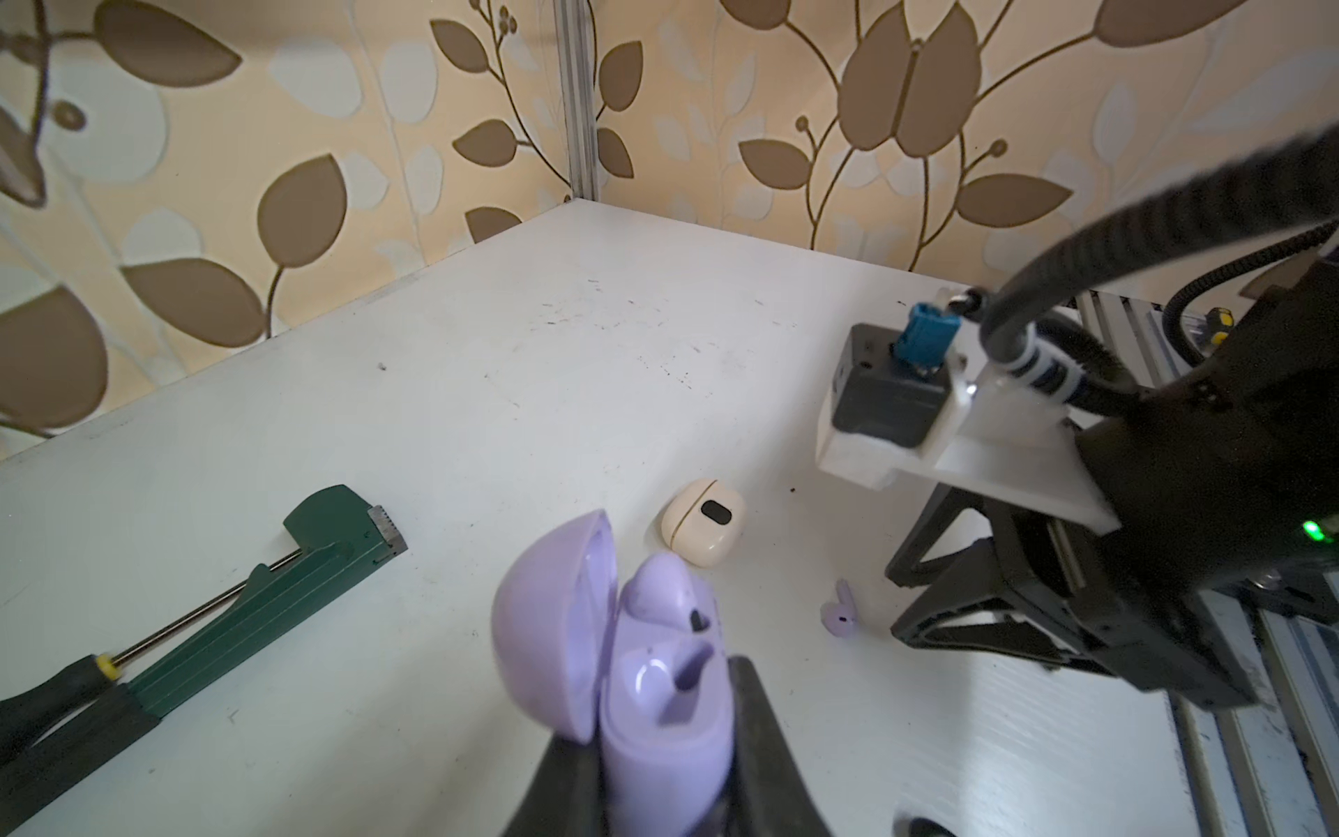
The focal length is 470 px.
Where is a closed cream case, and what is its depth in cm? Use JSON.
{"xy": [704, 520], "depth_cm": 27.2}
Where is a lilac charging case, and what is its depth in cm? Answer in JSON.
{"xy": [653, 695], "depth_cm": 7.4}
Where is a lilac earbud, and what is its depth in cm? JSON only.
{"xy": [662, 586], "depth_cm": 8.6}
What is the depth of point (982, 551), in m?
0.183
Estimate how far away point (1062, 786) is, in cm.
20.0
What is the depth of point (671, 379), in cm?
40.6
